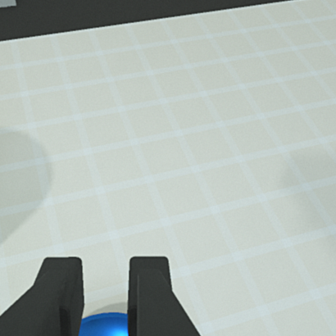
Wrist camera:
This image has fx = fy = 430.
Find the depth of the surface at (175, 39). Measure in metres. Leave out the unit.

0.475

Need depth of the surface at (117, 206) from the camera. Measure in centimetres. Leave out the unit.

34.0

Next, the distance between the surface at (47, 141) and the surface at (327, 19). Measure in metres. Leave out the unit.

0.364

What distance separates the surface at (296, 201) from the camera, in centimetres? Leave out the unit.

36.2

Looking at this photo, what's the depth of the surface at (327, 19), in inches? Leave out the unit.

20.7

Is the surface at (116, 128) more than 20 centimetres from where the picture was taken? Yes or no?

yes

